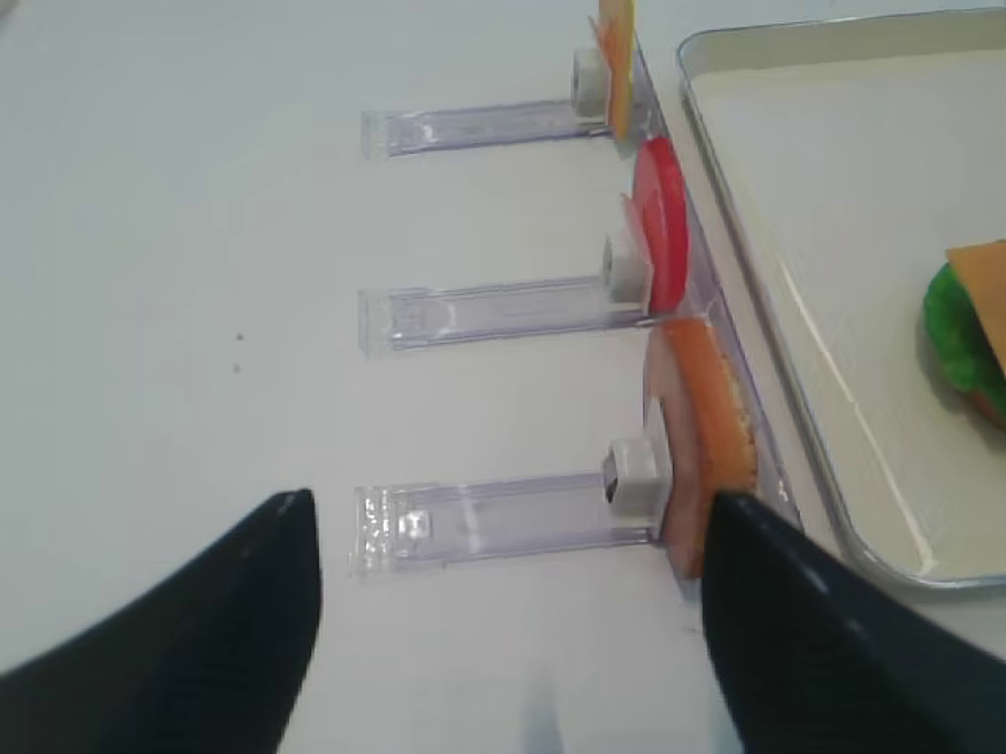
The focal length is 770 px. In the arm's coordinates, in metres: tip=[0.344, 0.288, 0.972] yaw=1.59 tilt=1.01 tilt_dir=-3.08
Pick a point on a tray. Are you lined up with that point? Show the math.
Tray: pixel (854, 134)
Spot straight below the gripper: (547, 743)
Offset right in the image ≈ 0.199 m
Offset up in the image ≈ 0.326 m
Image right, in the arm's axes = (cos(yaw), sin(yaw)) = (cos(1.59), sin(1.59)) = (-0.019, 1.000)
Image up, in the arm's axes = (-sin(yaw), cos(yaw)) = (-1.000, -0.019)
Move = offset right × image right + offset up × image up = 0.199 × (-0.019, 1.000) + 0.326 × (-1.000, -0.019) = (-0.330, 0.193) m
New position = tip + move = (0.344, 0.288) + (-0.330, 0.193) = (0.014, 0.481) m
Length of the move = √((-0.330)² + 0.193²) = 0.382 m
Lined up (within 0.02 m)? 0.382 ≥ 0.02, so no
